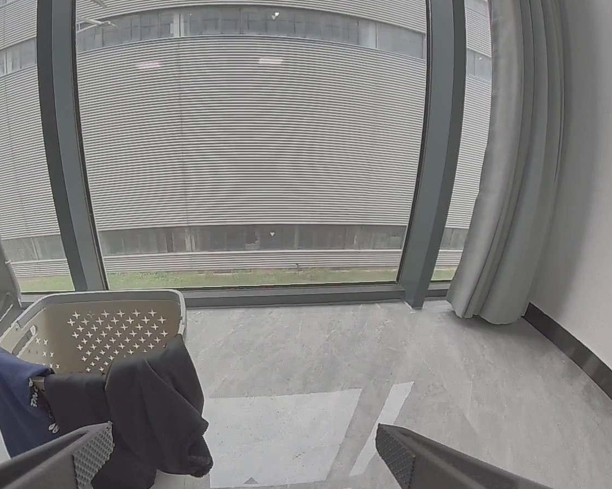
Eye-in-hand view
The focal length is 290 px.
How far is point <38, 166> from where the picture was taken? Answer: 81.7 cm
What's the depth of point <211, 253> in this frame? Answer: 117.6 cm
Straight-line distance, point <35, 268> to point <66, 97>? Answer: 78.9 cm
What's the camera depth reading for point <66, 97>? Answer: 74.3 cm
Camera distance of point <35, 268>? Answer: 93.2 cm
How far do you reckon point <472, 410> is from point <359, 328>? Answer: 51.6 cm
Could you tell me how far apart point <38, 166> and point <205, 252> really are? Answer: 80.8 cm
